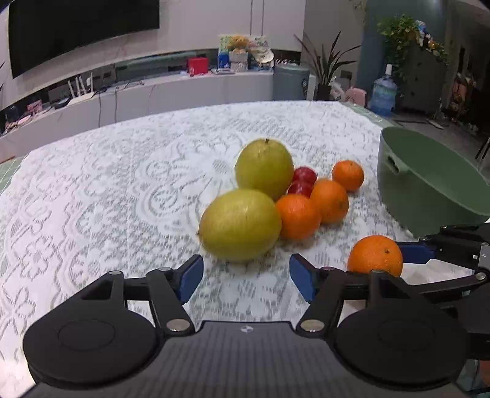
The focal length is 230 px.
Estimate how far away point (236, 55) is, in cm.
143.9
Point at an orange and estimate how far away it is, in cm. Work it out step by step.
Location: (300, 216)
Endpoints: (295, 193), (303, 238)
Size in the image = sqrt((303 - 295)^2 + (238 - 193)^2) = 46 px
Real size ≈ 4.1 cm
Depth = focal length * real size / size in the image = 230 * 4.1 / 46 = 20.5 cm
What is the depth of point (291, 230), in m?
0.199
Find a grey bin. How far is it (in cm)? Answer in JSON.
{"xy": [291, 78], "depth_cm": 132.7}
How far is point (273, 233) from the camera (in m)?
0.181
